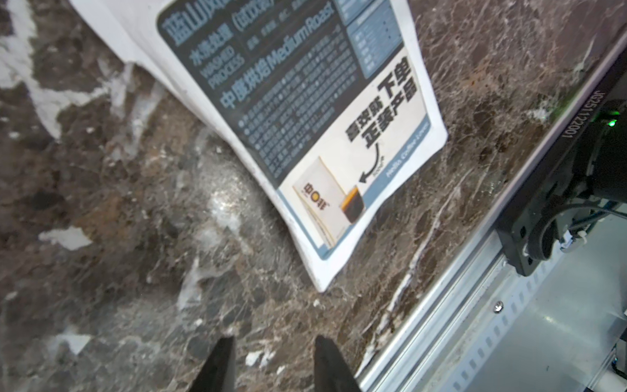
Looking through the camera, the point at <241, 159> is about 10.1 centimetres away.
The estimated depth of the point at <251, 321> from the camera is 12.5 centimetres.
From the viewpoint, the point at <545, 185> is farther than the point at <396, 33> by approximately 9.6 centimetres.
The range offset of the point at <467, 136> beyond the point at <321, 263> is 3.6 centimetres.
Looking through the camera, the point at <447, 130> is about 16.0 centimetres away.
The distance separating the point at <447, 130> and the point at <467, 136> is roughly 1.9 centimetres.
